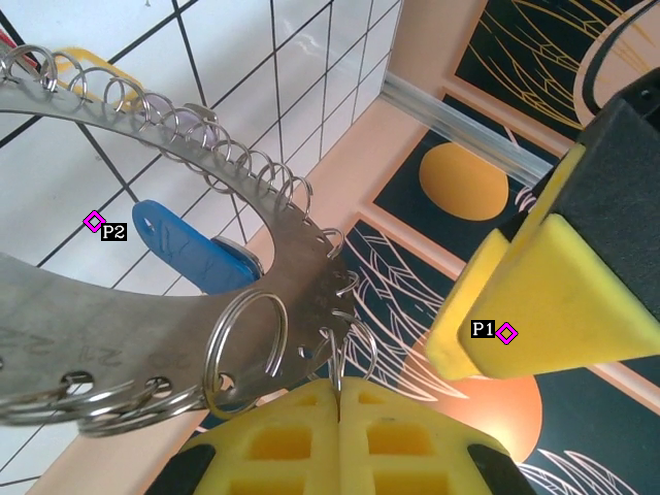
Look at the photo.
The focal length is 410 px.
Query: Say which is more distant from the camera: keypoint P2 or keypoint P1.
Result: keypoint P2
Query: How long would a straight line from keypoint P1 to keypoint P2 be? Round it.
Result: 33 cm
